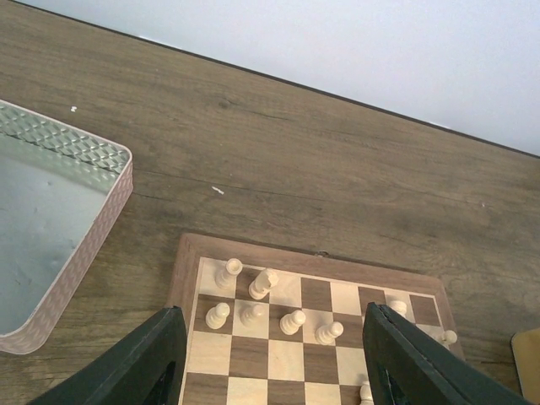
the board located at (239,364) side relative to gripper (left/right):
left
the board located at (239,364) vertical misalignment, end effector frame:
6 inches down
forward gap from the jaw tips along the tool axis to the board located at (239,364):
4 inches
